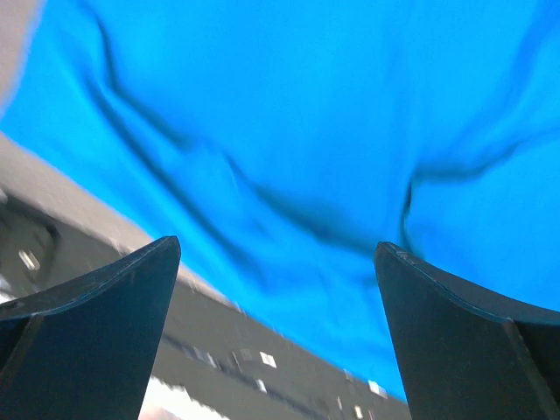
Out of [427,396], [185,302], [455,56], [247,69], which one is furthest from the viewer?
[185,302]

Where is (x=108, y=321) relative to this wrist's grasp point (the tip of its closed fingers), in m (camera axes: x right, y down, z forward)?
(-0.044, 0.012, -0.058)

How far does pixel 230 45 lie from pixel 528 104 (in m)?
0.214

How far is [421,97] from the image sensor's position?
0.239 m

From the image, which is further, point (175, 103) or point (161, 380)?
point (161, 380)

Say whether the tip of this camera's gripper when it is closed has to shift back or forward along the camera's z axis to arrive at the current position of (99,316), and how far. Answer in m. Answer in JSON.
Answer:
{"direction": "back", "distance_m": 0.063}

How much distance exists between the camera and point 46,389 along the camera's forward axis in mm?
70

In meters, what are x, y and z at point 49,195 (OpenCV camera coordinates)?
(-0.215, -0.013, 0.314)

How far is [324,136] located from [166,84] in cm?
13.3

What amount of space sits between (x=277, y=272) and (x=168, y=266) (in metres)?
0.145

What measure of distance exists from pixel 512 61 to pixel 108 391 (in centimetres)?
28.2

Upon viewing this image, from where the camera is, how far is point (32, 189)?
31.6cm

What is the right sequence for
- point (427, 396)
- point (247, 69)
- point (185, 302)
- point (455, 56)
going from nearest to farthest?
point (427, 396), point (455, 56), point (247, 69), point (185, 302)

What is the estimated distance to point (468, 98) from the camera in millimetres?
233

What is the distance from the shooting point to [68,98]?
0.962 ft

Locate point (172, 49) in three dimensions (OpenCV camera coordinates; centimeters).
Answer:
(-8.6, -12.6, 26.8)

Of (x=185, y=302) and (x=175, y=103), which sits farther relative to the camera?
(x=185, y=302)

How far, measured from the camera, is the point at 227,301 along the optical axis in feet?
0.968

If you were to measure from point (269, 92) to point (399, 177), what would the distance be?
0.379 feet

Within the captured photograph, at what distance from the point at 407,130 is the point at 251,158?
0.382 feet

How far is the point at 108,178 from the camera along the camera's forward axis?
0.965ft

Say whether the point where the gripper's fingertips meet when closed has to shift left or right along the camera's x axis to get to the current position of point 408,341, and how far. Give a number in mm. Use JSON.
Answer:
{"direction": "right", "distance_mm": 45}

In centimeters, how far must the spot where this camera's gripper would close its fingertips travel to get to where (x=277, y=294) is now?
13.8

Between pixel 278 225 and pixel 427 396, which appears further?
pixel 278 225

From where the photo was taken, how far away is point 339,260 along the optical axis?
26.6 centimetres

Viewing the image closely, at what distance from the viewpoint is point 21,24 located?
294mm

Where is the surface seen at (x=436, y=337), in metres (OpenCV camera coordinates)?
(0.042, 0.035, 0.093)
